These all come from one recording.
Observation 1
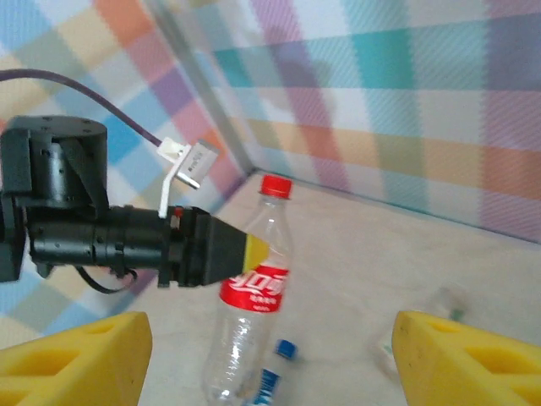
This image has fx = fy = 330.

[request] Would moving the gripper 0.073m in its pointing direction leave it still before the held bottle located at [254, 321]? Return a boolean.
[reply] True
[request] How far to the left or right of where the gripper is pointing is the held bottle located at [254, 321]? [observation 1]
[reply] Left: 0.013m
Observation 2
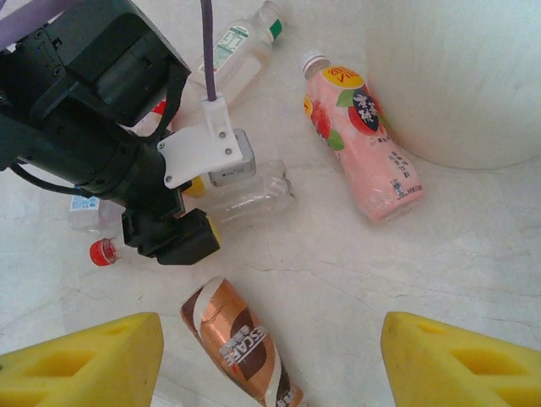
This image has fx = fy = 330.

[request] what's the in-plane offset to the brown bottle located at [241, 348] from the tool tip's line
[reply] Left: 0.024m, down: 0.171m
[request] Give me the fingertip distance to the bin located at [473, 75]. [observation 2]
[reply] ~0.215m
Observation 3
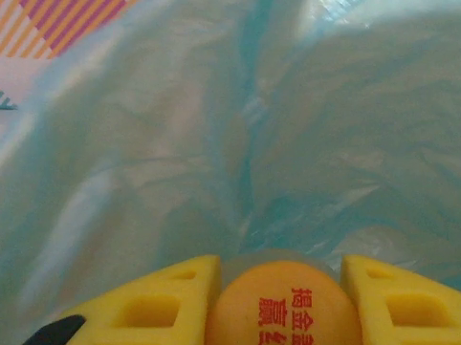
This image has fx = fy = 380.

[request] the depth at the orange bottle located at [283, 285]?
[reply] ~0.072m
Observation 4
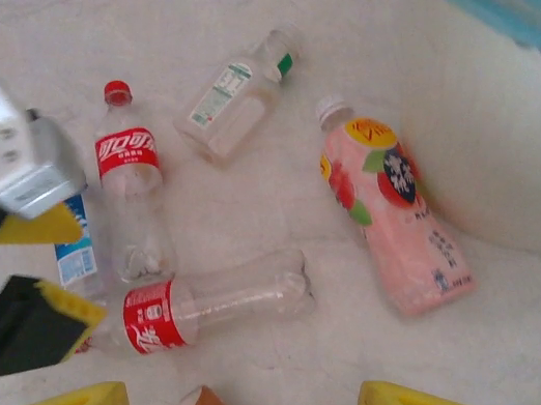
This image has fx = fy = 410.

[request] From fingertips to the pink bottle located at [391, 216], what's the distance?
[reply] ~0.260m
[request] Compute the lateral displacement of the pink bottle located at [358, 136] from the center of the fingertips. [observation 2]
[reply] Right: 0.088m
